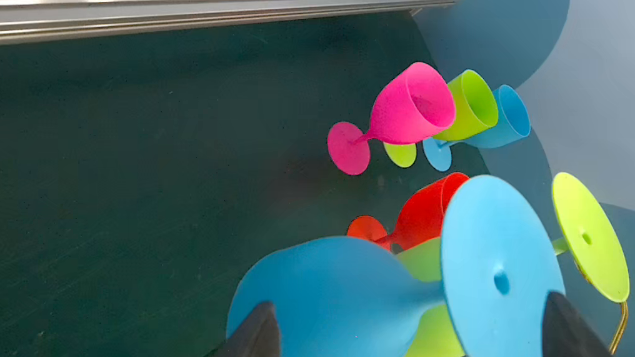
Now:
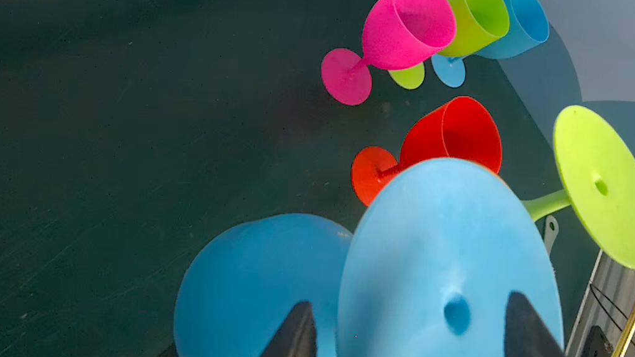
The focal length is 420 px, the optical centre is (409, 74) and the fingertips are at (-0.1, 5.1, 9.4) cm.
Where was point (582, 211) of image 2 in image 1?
[577, 254]
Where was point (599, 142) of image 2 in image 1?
[583, 205]
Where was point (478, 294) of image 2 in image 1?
[515, 274]
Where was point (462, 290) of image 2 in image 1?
[504, 268]
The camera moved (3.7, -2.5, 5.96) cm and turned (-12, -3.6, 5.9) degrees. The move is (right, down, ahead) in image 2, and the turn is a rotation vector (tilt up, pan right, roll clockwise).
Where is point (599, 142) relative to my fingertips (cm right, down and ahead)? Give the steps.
In image 1: (583, 205)
Lens distortion: small, but non-square pixels can throw off triangulation
Estimated depth ≈ 22.1 cm
Right of the camera ≈ 10.0 cm
Down from the camera ≈ 3.3 cm
Offset = (right, down, depth) − fingertips = (10.0, 3.3, 22.1) − (-0.1, 5.1, 9.4) = (10.1, -1.8, 12.7) cm
Would the fingertips close on that exact spot? no
